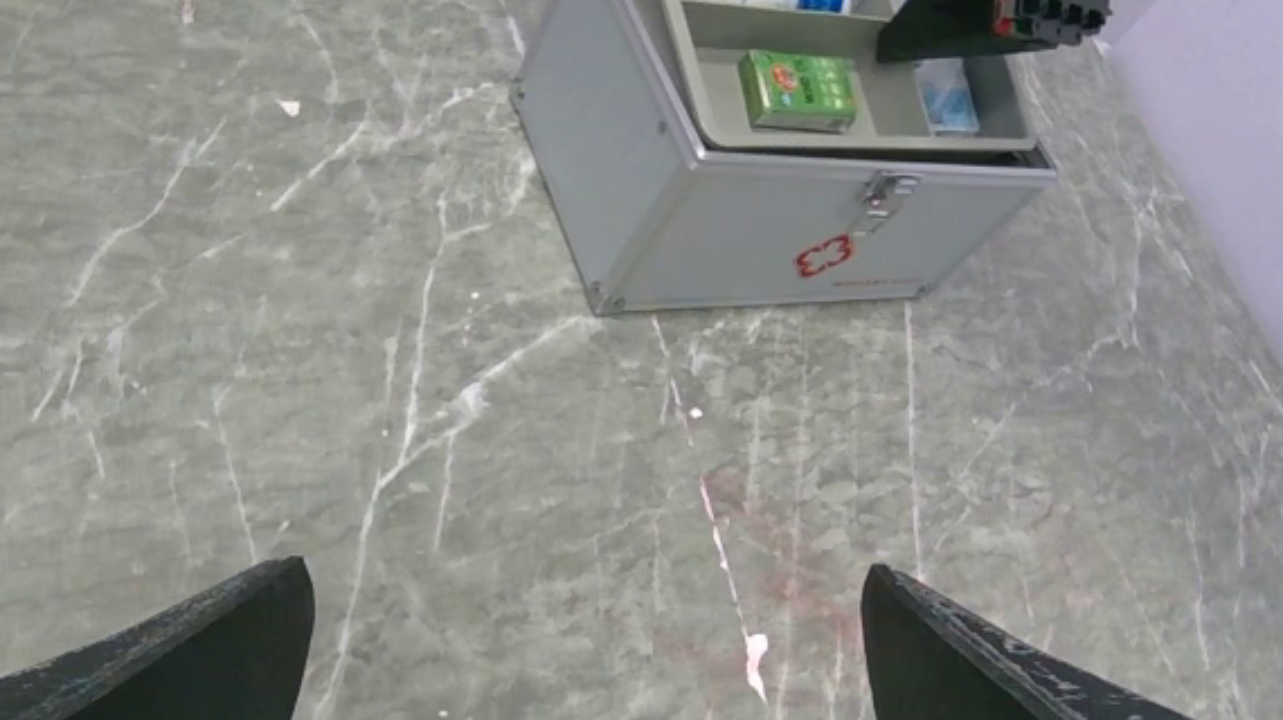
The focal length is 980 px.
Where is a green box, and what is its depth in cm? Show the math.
Pixel: (802, 100)
Opposite edges: (744, 87), (854, 96)
Size in pixels = √((854 - 744)² + (96 - 87)²) = 110 px
Real size ≈ 5.8 cm
Distance from the camera = focal length × real size / size in pixels = 980 × 5.8 / 110 = 51.7 cm
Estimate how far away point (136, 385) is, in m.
0.39
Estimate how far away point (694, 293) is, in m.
0.52
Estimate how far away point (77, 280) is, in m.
0.40
